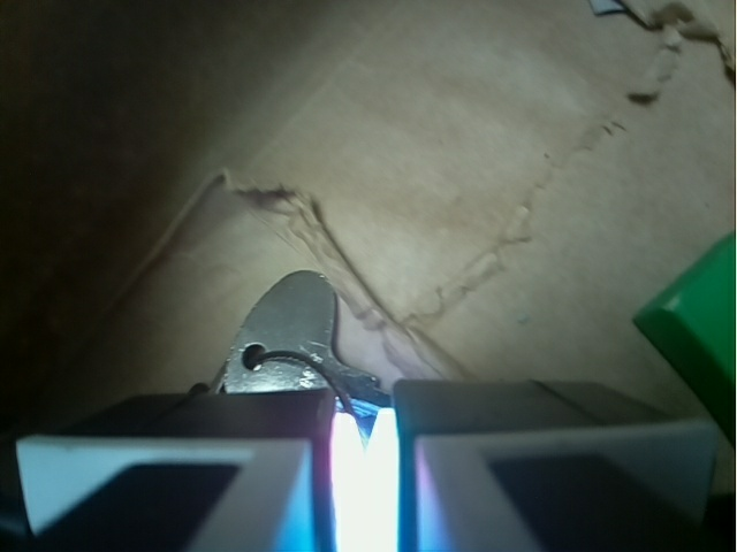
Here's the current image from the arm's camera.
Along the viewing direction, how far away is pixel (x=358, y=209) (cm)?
9.0cm
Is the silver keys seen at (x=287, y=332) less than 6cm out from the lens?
nope
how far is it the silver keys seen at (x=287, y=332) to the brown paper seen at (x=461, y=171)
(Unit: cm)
5.4cm
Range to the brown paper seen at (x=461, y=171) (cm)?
8.8cm
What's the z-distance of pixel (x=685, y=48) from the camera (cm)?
8.1cm
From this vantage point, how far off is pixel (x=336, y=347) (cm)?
8.2cm
